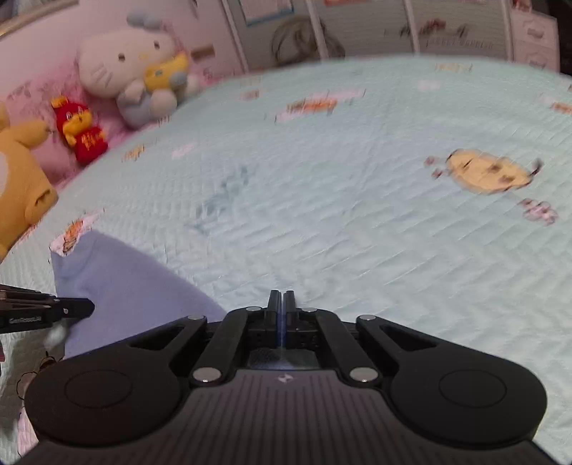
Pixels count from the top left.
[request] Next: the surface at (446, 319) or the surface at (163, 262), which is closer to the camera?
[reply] The surface at (446, 319).
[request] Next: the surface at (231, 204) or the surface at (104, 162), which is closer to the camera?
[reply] The surface at (231, 204).
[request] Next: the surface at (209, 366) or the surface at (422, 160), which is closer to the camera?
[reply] The surface at (209, 366).
